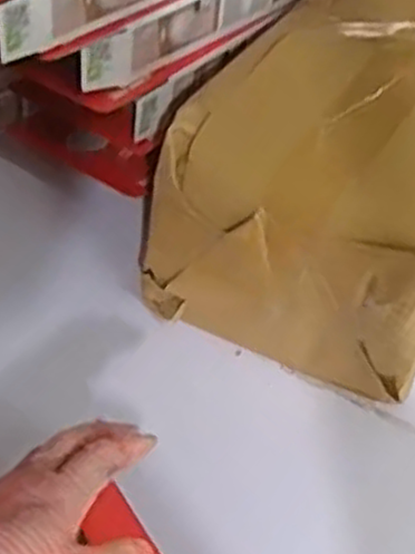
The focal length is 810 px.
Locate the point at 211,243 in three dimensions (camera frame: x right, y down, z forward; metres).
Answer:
(0.004, -0.027, 0.656)

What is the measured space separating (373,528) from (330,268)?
0.201m

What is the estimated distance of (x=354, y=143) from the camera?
60.2 centimetres

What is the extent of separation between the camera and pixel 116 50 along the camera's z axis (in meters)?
0.672

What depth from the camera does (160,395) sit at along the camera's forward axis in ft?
2.195

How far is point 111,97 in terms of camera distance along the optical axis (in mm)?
696

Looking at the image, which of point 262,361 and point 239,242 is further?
point 262,361

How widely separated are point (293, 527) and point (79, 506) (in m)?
0.207

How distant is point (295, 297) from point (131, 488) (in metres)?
0.189

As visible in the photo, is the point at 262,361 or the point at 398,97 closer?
the point at 398,97

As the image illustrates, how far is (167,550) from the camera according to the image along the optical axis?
1.911 ft

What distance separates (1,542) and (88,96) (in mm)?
386

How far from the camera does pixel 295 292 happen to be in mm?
638

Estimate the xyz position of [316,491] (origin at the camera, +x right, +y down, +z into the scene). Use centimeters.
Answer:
(8.5, 16.6, 63.6)

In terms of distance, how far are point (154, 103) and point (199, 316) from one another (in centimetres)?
19.4

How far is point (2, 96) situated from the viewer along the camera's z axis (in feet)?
2.873

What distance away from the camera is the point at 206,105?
0.617 m

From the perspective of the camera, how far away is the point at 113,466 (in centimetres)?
48.6

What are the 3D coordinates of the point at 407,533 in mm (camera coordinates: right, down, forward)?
(153, 194, 620)

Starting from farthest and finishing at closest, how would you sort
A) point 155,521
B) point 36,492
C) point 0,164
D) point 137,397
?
1. point 0,164
2. point 137,397
3. point 155,521
4. point 36,492

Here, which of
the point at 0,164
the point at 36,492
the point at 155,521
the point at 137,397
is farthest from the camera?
the point at 0,164

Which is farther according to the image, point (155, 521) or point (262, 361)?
point (262, 361)

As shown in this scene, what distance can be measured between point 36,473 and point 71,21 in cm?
34.3
